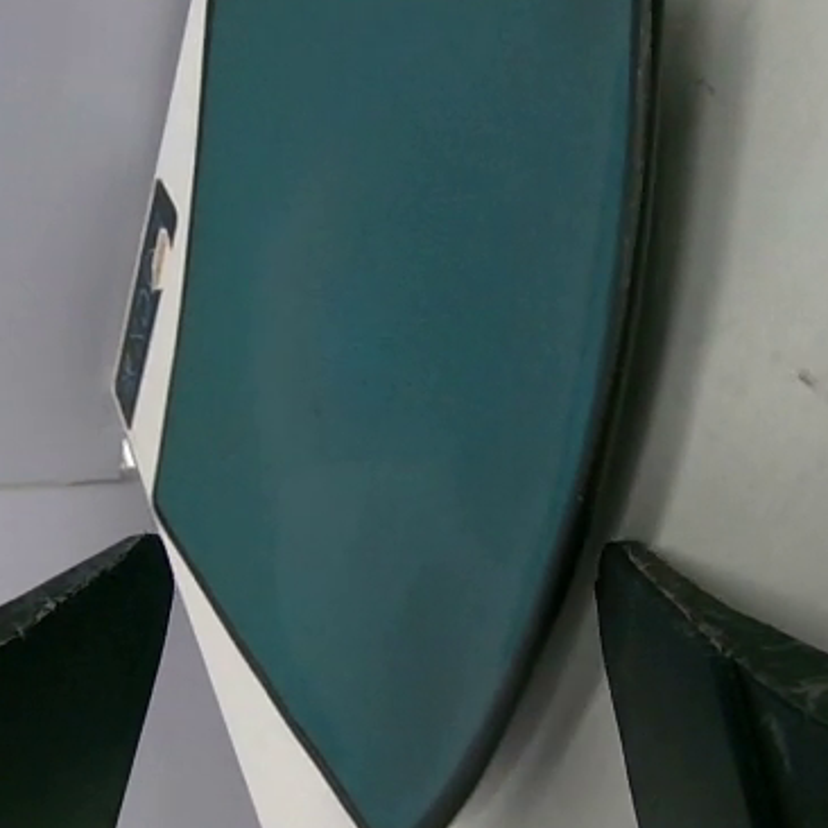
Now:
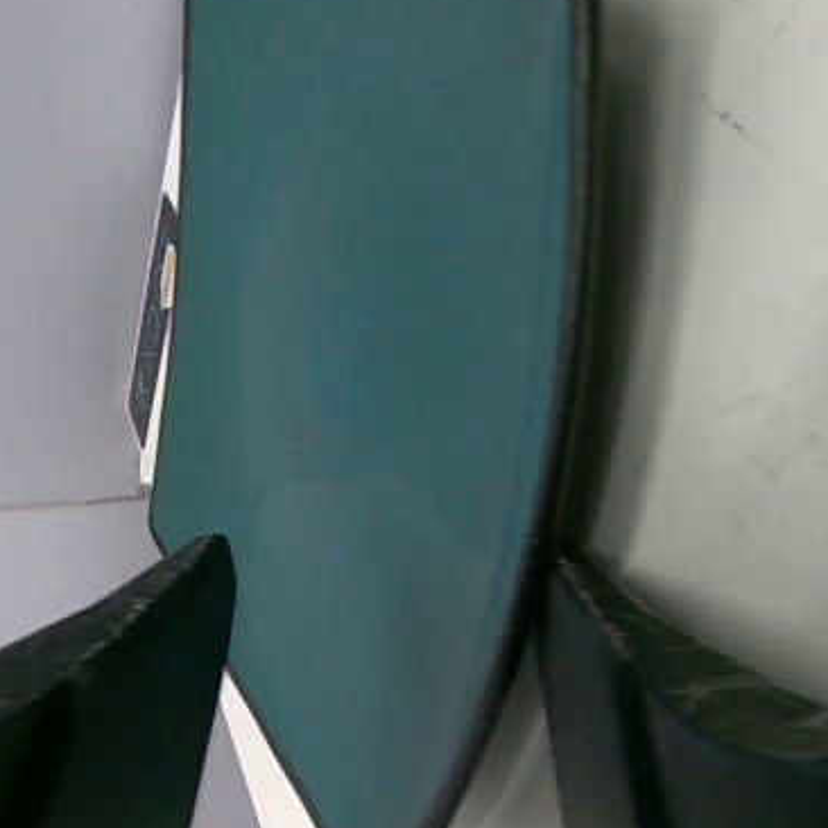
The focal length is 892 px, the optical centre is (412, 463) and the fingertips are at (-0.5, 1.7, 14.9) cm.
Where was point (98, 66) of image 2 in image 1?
[98, 55]
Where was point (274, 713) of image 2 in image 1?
[285, 682]
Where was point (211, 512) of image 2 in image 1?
[217, 488]
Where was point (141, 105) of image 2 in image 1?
[137, 94]
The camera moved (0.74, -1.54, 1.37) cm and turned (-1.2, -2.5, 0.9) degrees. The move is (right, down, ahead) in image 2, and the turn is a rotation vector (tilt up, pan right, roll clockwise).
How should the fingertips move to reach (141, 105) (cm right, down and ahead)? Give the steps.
Match in image 1: (137, 94)
Lens distortion: small
Without the rotation = (137, 94) rotated by (1.2, 2.5, -0.9) degrees = (171, 81)
Parallax in x = 171 − 141 = 30 px
Pixels from centre = 171 − 412 = -241 px
Depth = (focal length × move right − pixels from centre × move ahead) / parallax = (892 × 0.74 − (-241) × 1.37) / 30 = (660.08 − (-330.17)) / 30 = 990.25 / 30 = 33.0 cm
Right of the camera ≈ -10.1 cm
Down from the camera ≈ -13.4 cm
From the fingertips = (right, down, depth) − fingertips = (-10.1, -13.4, 33.0) − (-0.5, 1.7, 14.9) = (-9.6, -15.1, 18.1) cm
Between the fingers? no
